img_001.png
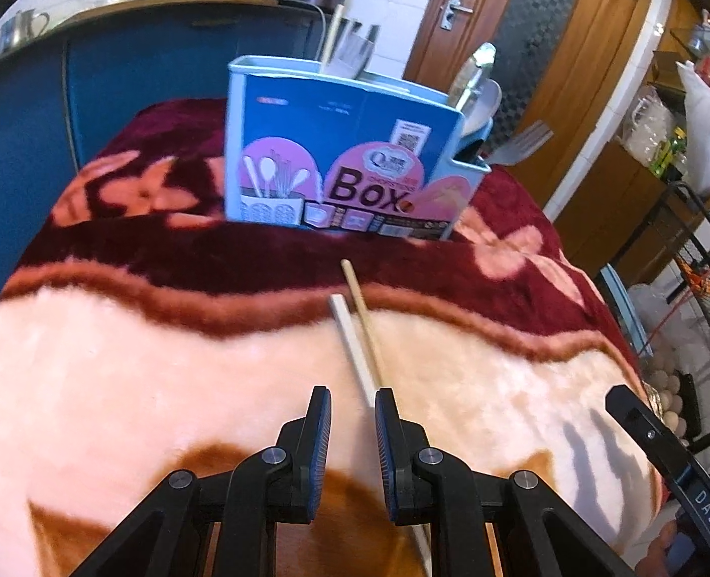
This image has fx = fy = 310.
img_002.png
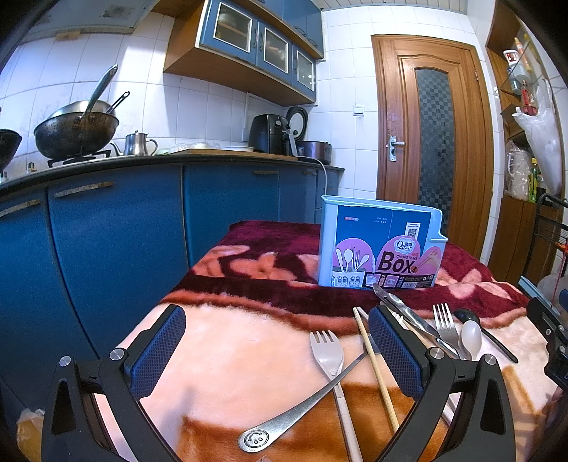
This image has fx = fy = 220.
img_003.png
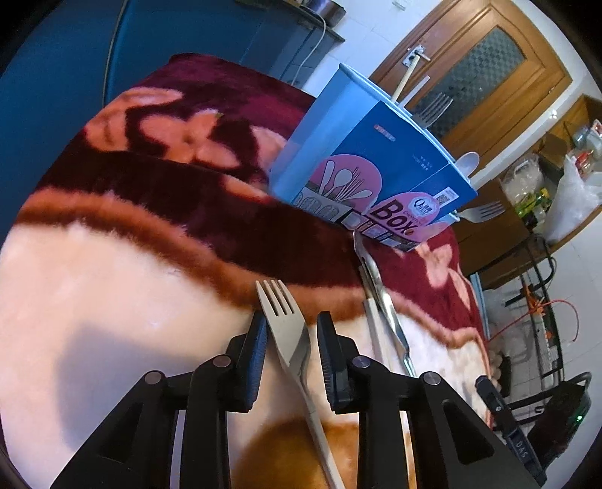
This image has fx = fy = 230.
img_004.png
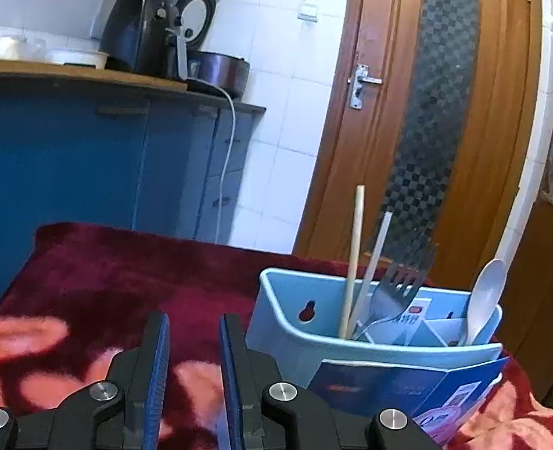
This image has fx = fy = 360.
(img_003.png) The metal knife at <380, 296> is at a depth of 17.4 centimeters.
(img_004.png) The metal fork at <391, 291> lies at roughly 19.5 centimeters from the camera.
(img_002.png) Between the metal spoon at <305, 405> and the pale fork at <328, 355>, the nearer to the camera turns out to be the metal spoon.
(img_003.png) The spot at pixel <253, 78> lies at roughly 29.2 centimeters from the camera.
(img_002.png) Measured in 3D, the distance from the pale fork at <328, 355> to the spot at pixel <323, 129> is 166.3 centimeters.
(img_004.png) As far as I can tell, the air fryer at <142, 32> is 87.1 centimeters from the camera.
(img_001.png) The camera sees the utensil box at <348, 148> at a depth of 16.8 centimeters.
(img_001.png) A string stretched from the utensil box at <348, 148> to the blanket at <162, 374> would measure 15.6 centimeters.
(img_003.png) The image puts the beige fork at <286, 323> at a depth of 12.0 centimeters.
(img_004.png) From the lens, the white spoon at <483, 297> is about 23.4 centimeters away.
